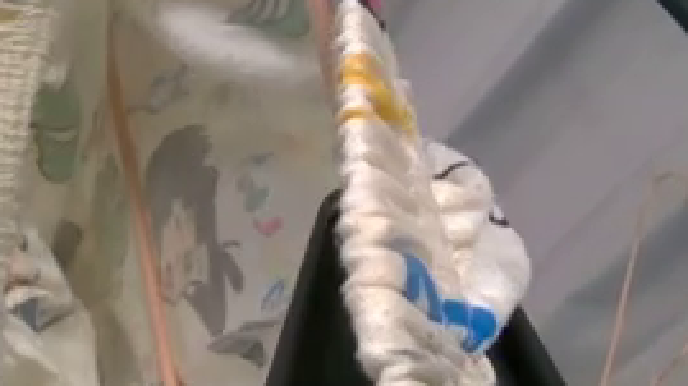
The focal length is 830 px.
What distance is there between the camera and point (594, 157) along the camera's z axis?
1481 millimetres

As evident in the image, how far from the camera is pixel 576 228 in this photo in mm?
1508

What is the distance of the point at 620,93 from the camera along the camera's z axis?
1439 mm

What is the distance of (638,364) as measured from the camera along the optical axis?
141.9cm

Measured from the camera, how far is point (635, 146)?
1.42 meters
